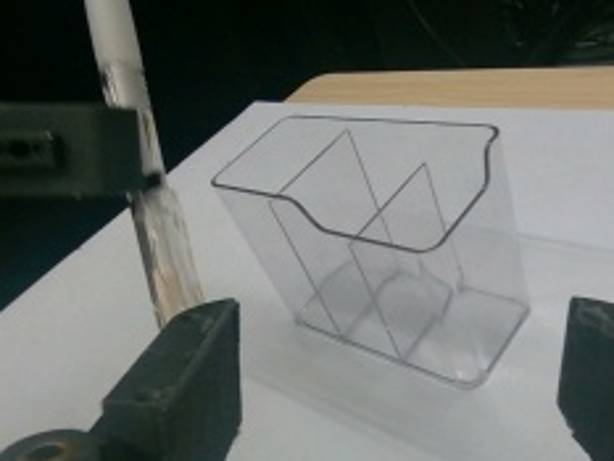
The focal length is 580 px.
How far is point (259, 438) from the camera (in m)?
0.286
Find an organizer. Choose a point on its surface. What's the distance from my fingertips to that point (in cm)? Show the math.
Where the fingertips would meet: at (394, 338), depth ~ 11.2 cm
Organizer: at (401, 285), depth ~ 23.2 cm
Ahead = object depth - fingertip depth = 23.2 - 11.2 = 12.0 cm
Right of the fingertips ~ 1.2 cm
Down from the fingertips ~ -1.4 cm
Distance = sqrt(ahead**2 + right**2 + down**2) = sqrt(12.0**2 + 1.2**2 + (-1.4)**2) = 12.1 cm
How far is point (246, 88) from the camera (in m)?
1.263
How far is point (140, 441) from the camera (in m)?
0.072
